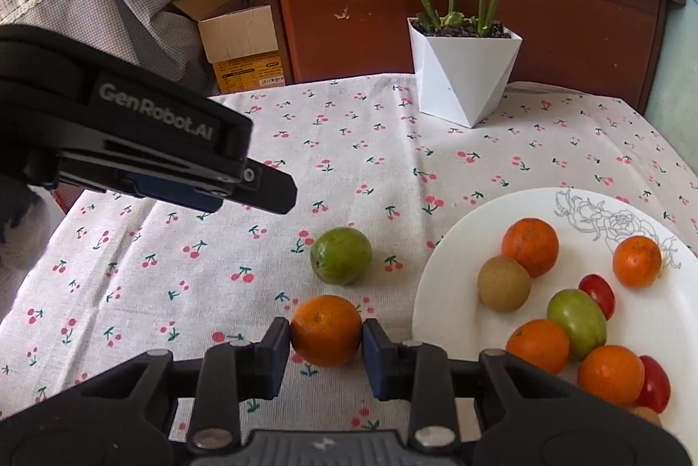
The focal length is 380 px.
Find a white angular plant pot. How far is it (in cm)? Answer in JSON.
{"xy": [463, 69], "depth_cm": 27.0}
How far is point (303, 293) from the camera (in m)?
0.205
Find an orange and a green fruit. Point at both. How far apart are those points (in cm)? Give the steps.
Orange: at (326, 333), depth ≈ 13.3 cm
Green fruit: at (341, 256), depth ≈ 19.3 cm
Offset across the image ≈ 2.6 cm
Depth offset = 19.3 − 13.3 = 6.0 cm
Total distance = √(offset across the image² + depth offset²) = √(2.6² + 6.0²) = 6.5 cm
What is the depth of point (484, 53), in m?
0.257
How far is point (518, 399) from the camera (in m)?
0.063
